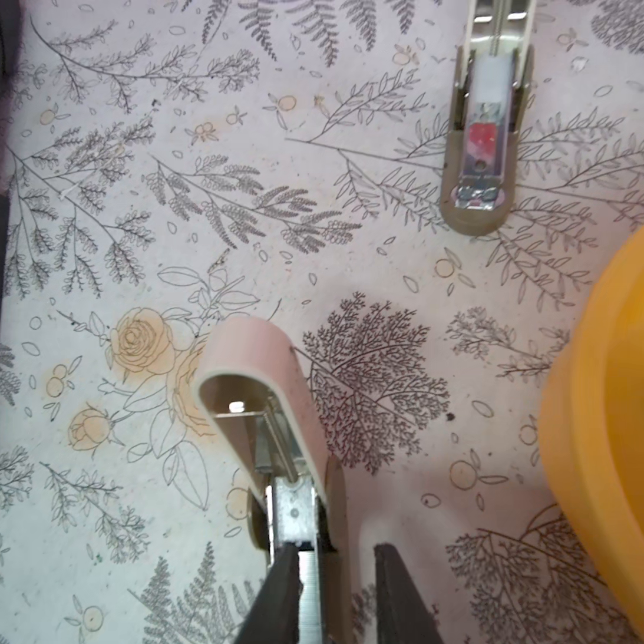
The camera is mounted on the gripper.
which way do i move the gripper sideways to line up with the small beige stapler at (262, 392)?
Answer:
Left.
To avoid the staple strip at (313, 603), does the gripper need to move down or up in the image?
Answer:
Up.
To get the small beige stapler at (262, 392) to the staple strip at (313, 603), which way does it have to go in the frame: down or up?
Answer:
Down.
